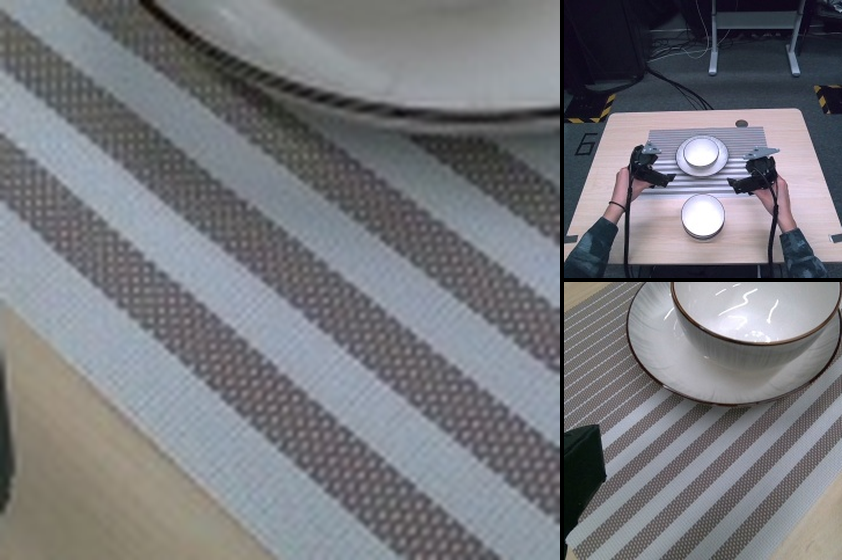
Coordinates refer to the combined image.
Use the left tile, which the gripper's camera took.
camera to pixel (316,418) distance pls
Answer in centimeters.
Looks like 22 centimeters.
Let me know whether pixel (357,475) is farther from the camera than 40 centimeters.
No.
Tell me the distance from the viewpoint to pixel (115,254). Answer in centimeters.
I'd estimate 24 centimeters.
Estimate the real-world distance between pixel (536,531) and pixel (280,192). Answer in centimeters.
~9 centimeters
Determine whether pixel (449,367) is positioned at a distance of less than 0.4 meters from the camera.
Yes.
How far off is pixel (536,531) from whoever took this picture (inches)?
Roughly 8 inches.
